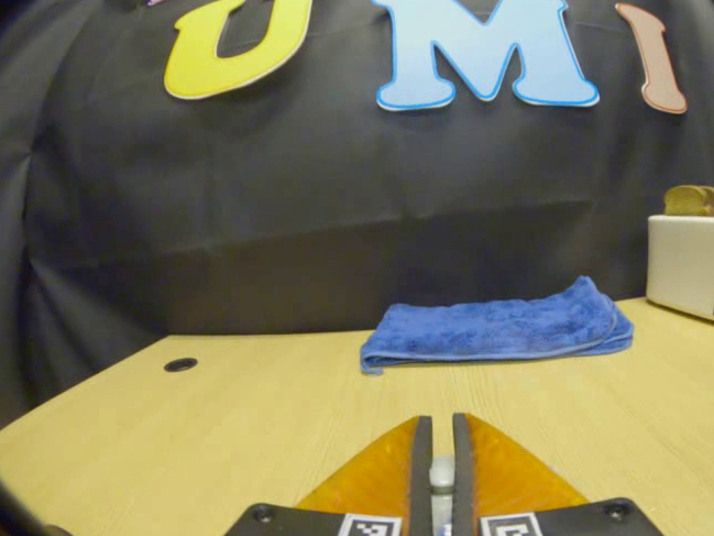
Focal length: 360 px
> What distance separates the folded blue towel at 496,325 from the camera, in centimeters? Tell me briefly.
The z-distance from the camera to the folded blue towel at 496,325 is 44.1 centimeters.
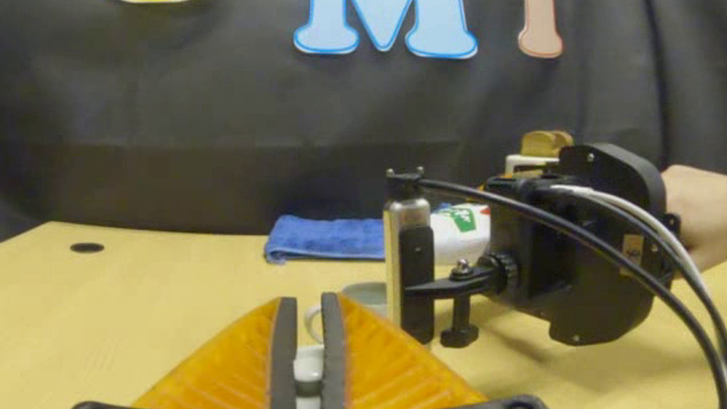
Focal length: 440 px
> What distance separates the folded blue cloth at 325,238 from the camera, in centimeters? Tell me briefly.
The z-distance from the camera to the folded blue cloth at 325,238 is 73.8 centimeters.
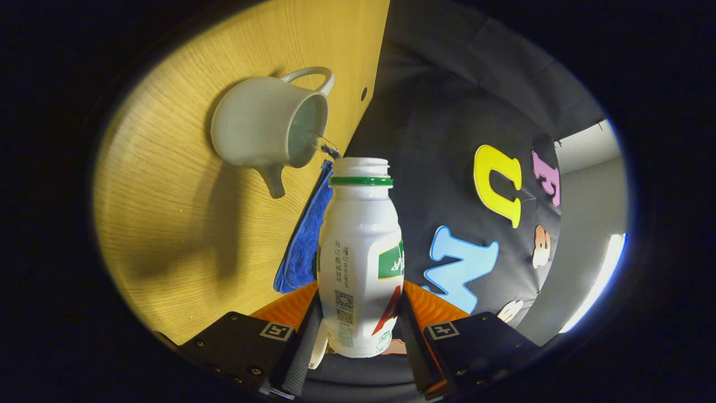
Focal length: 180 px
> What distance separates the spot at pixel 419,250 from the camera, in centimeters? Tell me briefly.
The z-distance from the camera to the spot at pixel 419,250 is 48.5 centimeters.
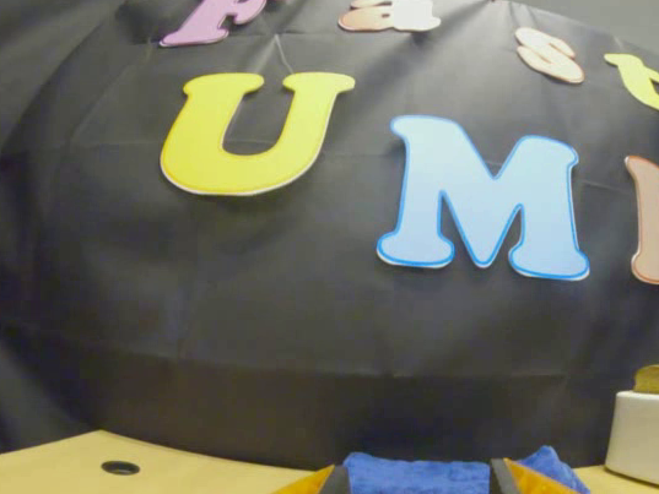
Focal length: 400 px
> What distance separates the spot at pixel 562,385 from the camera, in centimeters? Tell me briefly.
The z-distance from the camera to the spot at pixel 562,385 is 54.8 centimeters.
